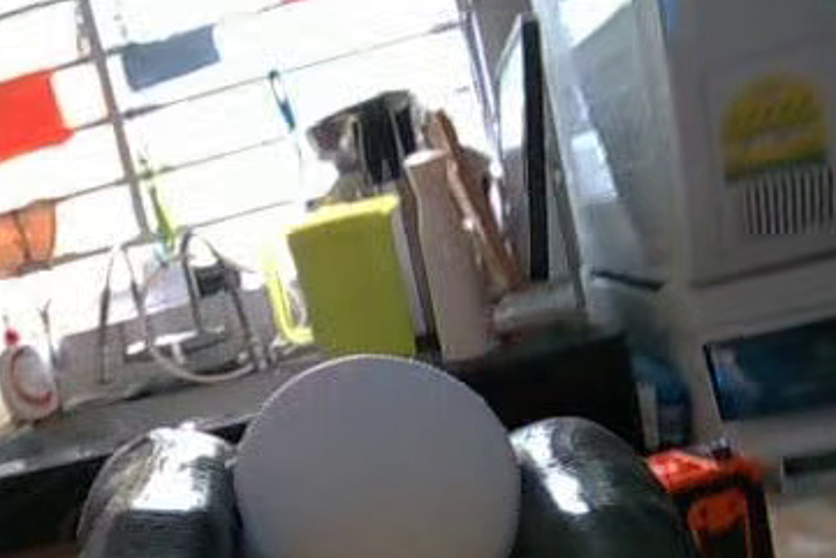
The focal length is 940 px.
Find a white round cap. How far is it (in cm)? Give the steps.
Position in the image: (378, 478)
Endpoints: (239, 509), (517, 509)
Size in pixels = 517 - 239 = 278 px
Real size ≈ 2.6 cm
Depth = focal length × real size / size in pixels = 940 × 2.6 / 278 = 8.8 cm
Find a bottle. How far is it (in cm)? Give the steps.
Position in the image: (24, 373)
Endpoints: (12, 328), (35, 420)
Size in pixels = √((35 - 12)² + (420 - 328)²) = 95 px
Real size ≈ 15.7 cm
Depth = focal length × real size / size in pixels = 940 × 15.7 / 95 = 155.3 cm
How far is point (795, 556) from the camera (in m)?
0.620
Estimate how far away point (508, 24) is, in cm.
135.0
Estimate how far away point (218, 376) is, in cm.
148.5
